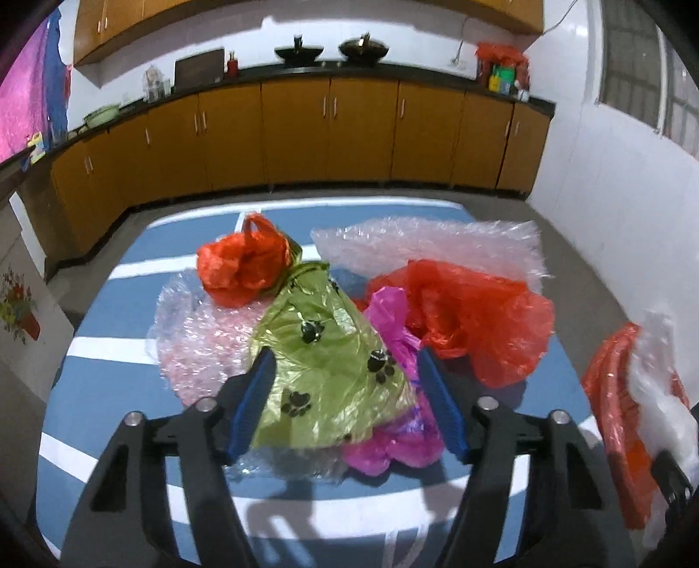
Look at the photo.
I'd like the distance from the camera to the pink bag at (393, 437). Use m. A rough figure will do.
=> 0.12 metres.
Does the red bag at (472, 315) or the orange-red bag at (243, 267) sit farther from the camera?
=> The orange-red bag.
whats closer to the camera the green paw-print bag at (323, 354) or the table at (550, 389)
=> Should be the green paw-print bag.
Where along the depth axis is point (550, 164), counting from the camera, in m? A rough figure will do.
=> Approximately 1.35 metres.
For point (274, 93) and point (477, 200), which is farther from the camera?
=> That's point (477, 200).
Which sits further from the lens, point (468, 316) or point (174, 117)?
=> Point (174, 117).
